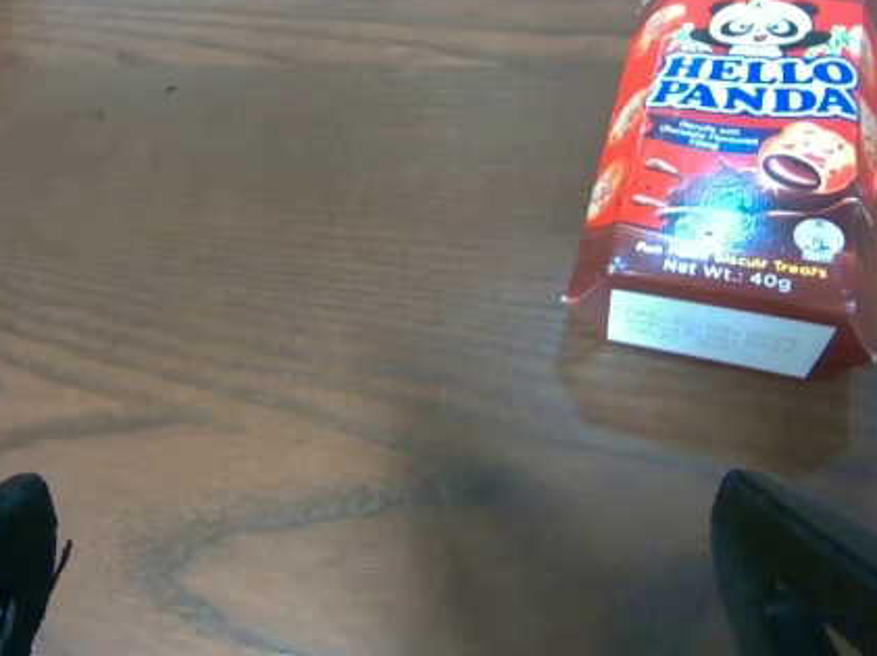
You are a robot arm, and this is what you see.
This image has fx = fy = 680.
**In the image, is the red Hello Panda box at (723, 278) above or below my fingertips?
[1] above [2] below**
[1]

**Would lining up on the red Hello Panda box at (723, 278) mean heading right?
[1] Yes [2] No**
[1]

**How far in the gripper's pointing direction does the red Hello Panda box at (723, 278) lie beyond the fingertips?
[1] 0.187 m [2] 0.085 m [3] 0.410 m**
[2]

